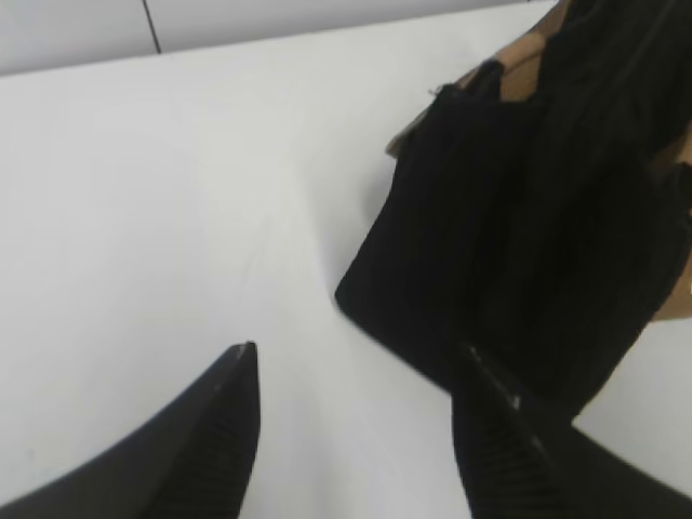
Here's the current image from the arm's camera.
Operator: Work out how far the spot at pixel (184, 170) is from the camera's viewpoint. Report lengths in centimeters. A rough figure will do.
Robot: 39 centimeters
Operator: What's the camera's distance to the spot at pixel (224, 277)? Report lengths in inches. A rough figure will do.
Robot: 14 inches
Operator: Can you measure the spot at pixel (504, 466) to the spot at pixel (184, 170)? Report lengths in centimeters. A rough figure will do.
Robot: 35 centimeters
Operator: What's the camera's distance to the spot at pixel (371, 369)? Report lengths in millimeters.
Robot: 320 millimeters
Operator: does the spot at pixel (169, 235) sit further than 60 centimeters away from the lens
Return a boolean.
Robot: false
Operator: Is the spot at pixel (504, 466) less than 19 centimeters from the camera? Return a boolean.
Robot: true
